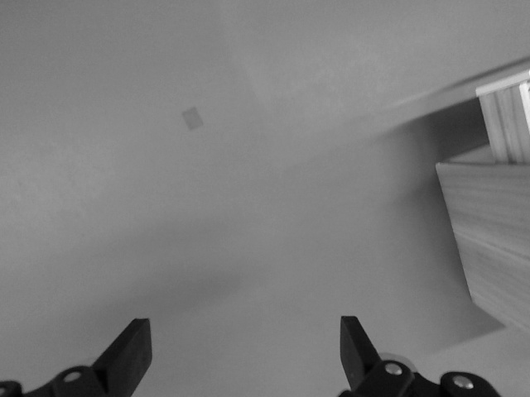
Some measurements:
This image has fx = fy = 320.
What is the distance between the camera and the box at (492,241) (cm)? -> 43.5 centimetres from the camera.
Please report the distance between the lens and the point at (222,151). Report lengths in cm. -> It's about 49.3 centimetres away.
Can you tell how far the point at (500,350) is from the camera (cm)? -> It's roughly 57.6 centimetres from the lens.
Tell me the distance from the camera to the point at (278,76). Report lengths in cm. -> Maybe 47.7 centimetres.
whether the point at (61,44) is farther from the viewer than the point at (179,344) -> no
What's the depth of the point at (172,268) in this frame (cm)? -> That's 52.1 centimetres.
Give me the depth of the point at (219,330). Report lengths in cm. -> 54.3 centimetres from the camera.
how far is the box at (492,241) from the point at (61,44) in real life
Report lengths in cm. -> Best guess: 66.7 centimetres.
